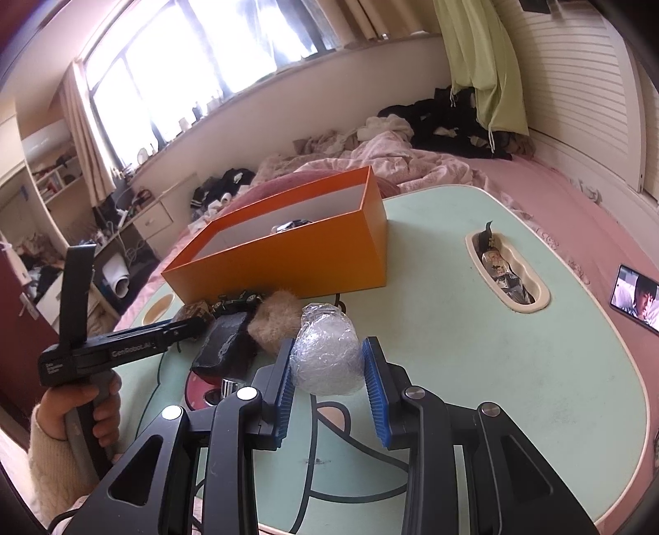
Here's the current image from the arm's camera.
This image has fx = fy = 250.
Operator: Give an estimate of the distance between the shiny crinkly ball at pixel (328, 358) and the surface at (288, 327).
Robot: approximately 6.4 centimetres
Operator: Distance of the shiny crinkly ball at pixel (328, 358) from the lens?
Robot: approximately 9.9 centimetres
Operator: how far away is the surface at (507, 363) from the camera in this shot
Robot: approximately 10.9 centimetres
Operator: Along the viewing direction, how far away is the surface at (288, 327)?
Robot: approximately 15.8 centimetres
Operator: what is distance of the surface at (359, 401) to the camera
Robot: approximately 13.0 centimetres
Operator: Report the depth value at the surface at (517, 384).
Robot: approximately 9.7 centimetres
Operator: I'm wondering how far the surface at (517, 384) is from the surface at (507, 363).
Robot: approximately 1.5 centimetres
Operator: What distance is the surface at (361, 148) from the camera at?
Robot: approximately 76.3 centimetres
